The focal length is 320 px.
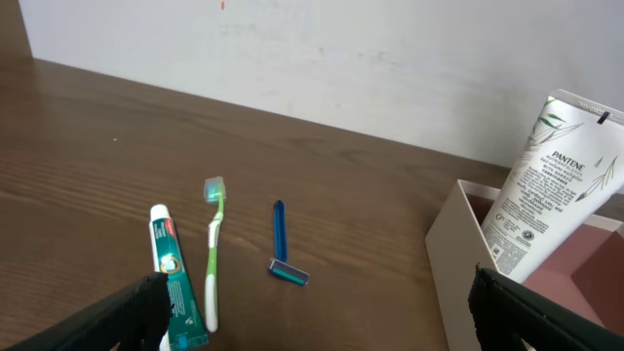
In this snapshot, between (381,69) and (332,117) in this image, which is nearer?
(381,69)

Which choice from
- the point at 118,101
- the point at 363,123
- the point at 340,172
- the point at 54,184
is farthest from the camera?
the point at 363,123

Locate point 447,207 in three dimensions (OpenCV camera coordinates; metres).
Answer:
(0.147, 0.035, 0.352)

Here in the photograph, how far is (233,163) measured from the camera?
44.3 cm

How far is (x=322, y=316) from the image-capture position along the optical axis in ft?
0.902

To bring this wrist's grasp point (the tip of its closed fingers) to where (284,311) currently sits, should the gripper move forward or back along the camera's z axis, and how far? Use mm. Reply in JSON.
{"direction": "forward", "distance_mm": 176}

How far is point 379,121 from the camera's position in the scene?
0.607 m

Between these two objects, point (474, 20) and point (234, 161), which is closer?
point (234, 161)

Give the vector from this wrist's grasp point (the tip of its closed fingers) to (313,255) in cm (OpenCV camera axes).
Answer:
(-0.1, 5.0, 23.6)

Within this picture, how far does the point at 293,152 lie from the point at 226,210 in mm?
175

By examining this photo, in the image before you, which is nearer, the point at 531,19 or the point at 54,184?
the point at 54,184

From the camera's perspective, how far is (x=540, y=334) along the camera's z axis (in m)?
0.067

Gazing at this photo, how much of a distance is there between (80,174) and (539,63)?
0.696 metres

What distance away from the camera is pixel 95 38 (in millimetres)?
565

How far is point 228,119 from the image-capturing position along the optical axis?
55.2 centimetres

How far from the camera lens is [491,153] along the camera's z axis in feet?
2.054

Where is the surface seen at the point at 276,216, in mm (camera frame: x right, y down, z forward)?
(-43, 46, 355)

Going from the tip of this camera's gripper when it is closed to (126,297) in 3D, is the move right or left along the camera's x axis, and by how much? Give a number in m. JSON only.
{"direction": "left", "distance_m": 0.044}

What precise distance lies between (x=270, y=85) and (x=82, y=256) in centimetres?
41.2

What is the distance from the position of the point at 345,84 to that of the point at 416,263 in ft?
1.143

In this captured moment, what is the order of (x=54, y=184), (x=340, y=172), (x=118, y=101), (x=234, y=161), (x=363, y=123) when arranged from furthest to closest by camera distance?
(x=363, y=123)
(x=118, y=101)
(x=340, y=172)
(x=234, y=161)
(x=54, y=184)

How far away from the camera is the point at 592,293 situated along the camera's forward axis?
1.165 ft

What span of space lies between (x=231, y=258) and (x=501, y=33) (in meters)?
0.535

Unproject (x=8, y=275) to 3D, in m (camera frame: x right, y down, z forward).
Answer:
(-0.240, 0.078, 0.246)

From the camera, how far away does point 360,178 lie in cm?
48.0

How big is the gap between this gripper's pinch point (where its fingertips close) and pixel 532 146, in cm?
22.6

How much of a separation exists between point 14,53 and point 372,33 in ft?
2.101
